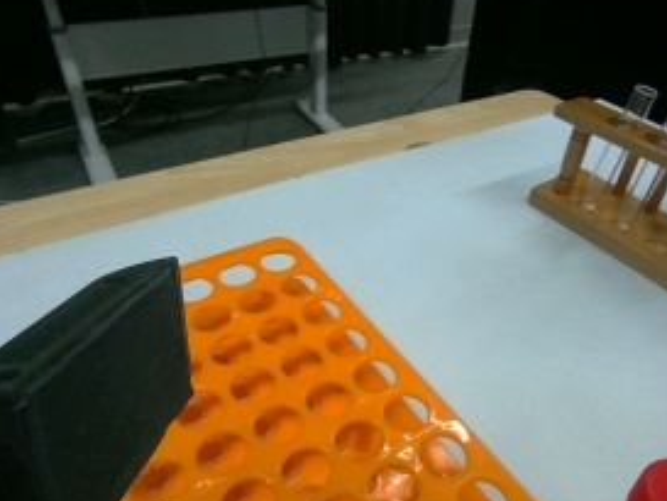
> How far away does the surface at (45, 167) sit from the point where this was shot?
1.69 m
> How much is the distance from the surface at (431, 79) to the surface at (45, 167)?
1.54 m
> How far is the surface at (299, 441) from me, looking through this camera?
0.20 m
